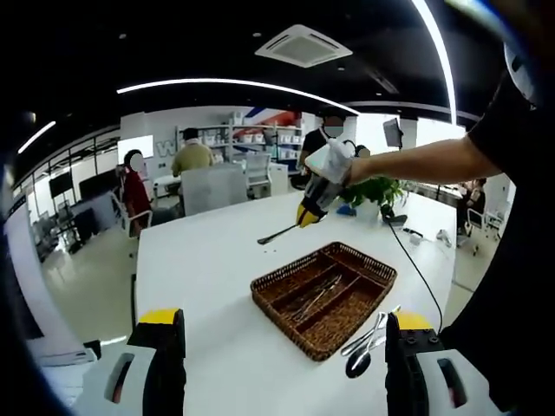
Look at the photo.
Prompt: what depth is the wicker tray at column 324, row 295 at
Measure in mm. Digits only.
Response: 450

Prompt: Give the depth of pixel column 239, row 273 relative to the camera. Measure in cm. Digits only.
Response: 53.9

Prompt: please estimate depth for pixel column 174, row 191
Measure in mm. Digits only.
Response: 2846

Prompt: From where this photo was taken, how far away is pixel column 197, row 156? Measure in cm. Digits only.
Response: 180.5

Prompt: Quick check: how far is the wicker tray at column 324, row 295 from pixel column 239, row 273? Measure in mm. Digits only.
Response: 263

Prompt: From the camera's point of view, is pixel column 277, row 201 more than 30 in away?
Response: Yes

